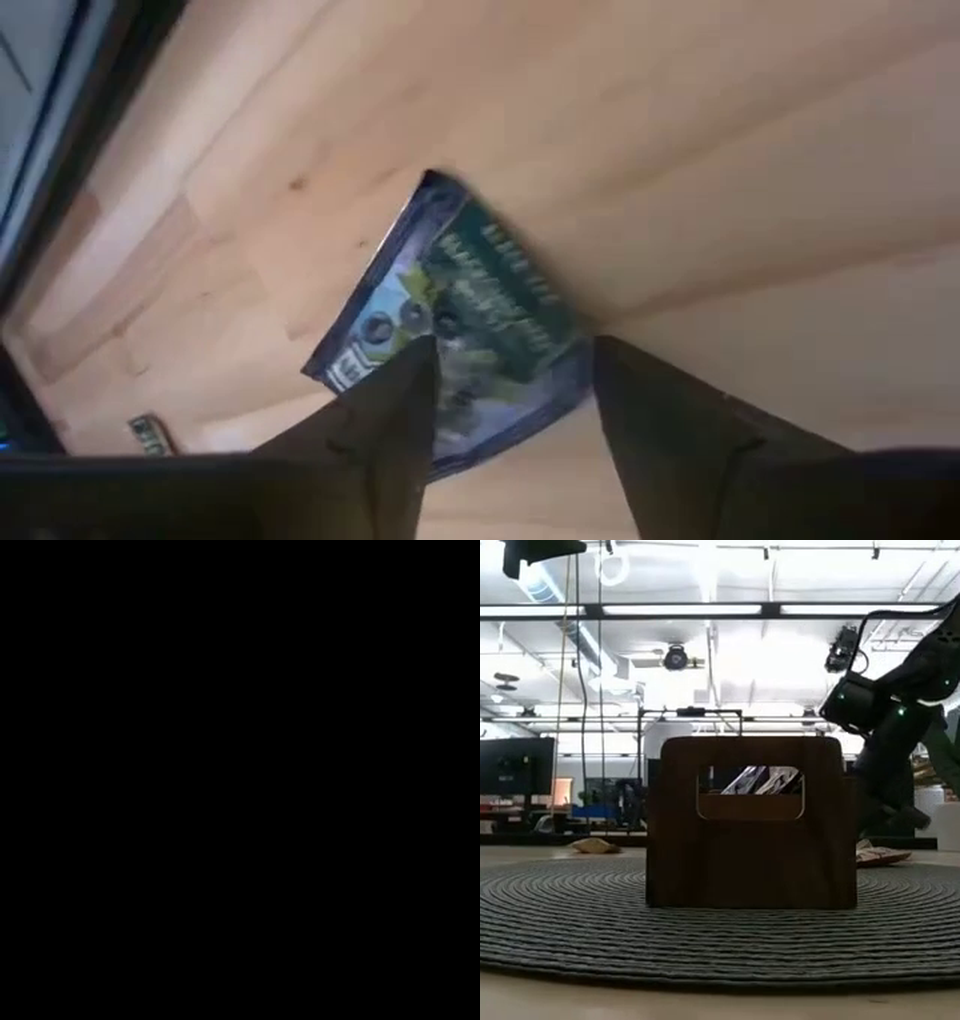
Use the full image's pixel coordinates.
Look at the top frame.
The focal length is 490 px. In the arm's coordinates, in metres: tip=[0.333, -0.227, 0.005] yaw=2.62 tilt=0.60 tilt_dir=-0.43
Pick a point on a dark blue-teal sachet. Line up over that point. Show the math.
Dark blue-teal sachet: at (452, 321)
Going straight down, the gripper lands at: (530, 348)
Offset right in the picture ≈ -0.021 m
Offset up in the picture ≈ 0.002 m
Picture right, in the arm's axes = (cos(yaw), sin(yaw)) = (cos(2.62), sin(2.62)) = (-0.867, 0.498)
Picture up, in the arm's axes = (-sin(yaw), cos(yaw)) = (-0.498, -0.867)
Move = offset right × picture right + offset up × picture up = -0.021 × (-0.867, 0.498) + 0.002 × (-0.498, -0.867) = (0.017, -0.012) m
Target = tip + move = (0.333, -0.227) + (0.017, -0.012) = (0.350, -0.239) m
Length of the move = √(0.017² + (-0.012)²) = 0.021 m
Already lined up (within 0.02 m)? 0.021 ≥ 0.02, so no
